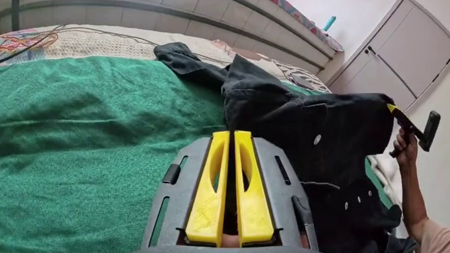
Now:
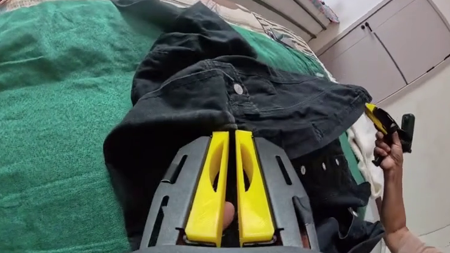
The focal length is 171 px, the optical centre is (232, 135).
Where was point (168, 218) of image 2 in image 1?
on the gripper
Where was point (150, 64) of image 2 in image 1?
hidden
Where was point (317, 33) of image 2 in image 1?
[325, 65]
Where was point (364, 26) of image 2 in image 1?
[367, 50]
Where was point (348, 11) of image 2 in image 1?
[350, 39]
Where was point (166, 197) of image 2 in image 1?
on the gripper
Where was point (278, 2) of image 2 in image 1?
[287, 42]
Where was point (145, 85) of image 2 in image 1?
hidden
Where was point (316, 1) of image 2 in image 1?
[321, 34]
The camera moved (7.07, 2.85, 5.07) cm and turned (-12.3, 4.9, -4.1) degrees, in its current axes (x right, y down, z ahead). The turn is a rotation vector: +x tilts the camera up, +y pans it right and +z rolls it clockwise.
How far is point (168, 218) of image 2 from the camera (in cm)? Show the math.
In image 1: it moves with the camera, so can't triangulate
Depth by eye ≈ 6.5 cm
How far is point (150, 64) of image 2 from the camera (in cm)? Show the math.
In image 1: hidden, so can't triangulate
Depth by eye ≈ 18.9 cm
